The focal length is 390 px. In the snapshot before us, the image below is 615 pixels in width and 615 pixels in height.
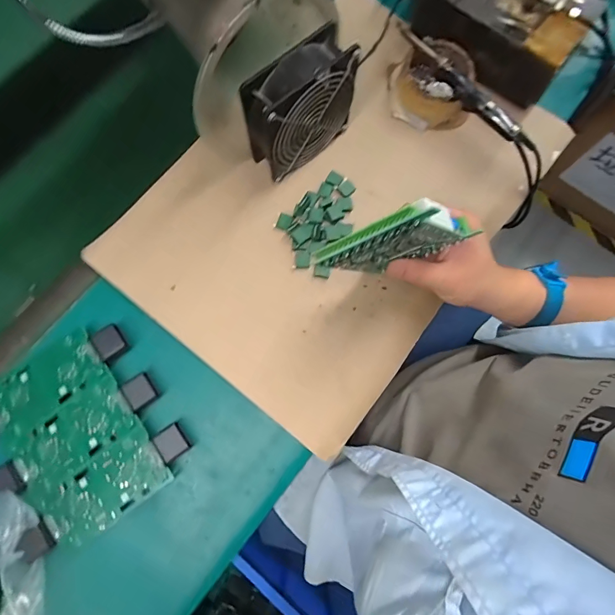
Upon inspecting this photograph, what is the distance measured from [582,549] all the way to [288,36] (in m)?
0.468

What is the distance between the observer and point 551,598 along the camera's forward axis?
168mm

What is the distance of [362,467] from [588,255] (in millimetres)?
1152

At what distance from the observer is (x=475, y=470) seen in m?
0.279

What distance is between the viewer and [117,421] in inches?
15.09

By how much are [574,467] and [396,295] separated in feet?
0.812

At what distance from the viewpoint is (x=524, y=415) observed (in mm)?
278

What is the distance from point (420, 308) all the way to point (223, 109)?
0.299 m

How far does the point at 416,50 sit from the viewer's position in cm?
44.3

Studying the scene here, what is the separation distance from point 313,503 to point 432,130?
511mm

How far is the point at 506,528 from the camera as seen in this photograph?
0.204 meters

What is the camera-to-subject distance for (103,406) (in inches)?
15.20

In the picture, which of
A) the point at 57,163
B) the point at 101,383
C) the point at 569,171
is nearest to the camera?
the point at 101,383

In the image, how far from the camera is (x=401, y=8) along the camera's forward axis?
503mm

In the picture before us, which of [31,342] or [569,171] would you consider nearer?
[31,342]

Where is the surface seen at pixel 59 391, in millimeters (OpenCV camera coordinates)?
(-250, 84, 389)

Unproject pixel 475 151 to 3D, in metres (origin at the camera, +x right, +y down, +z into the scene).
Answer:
(0.205, -0.190, 0.473)

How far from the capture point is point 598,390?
0.249 meters

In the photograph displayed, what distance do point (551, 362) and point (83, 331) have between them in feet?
1.430

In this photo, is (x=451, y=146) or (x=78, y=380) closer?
(x=78, y=380)

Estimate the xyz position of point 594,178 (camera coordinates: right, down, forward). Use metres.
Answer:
(0.785, -0.353, 1.058)

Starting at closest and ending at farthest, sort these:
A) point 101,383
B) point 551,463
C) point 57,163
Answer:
point 551,463
point 101,383
point 57,163
